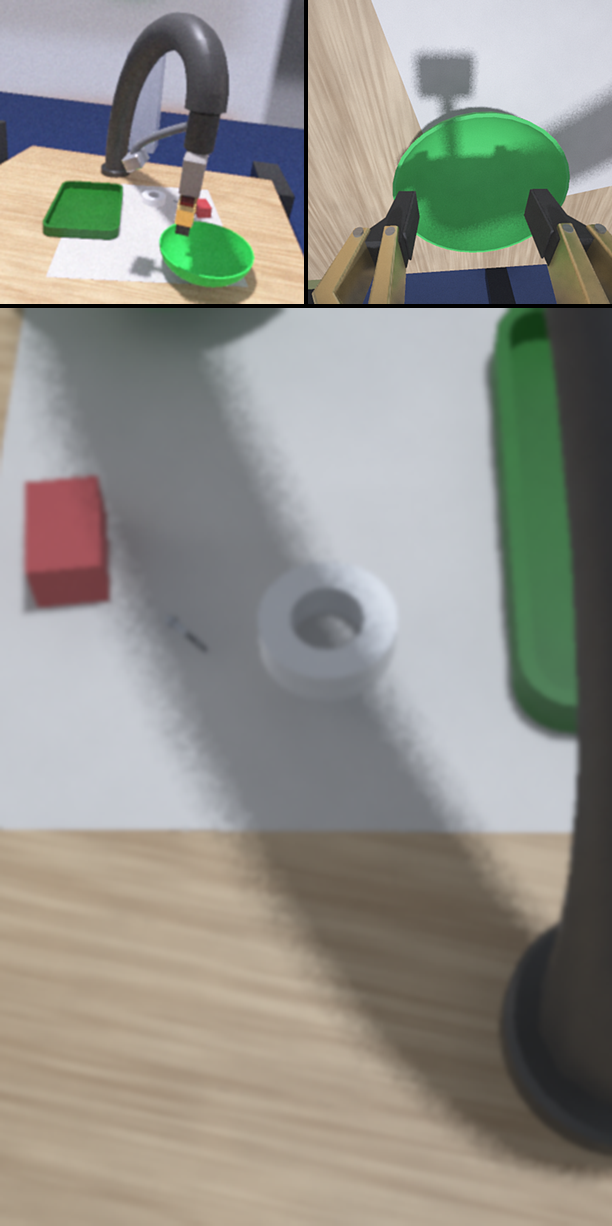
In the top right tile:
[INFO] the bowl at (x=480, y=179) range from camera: 234 millimeters.
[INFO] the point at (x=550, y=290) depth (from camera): 1827 millimeters.
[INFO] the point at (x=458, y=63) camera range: 175 millimeters.
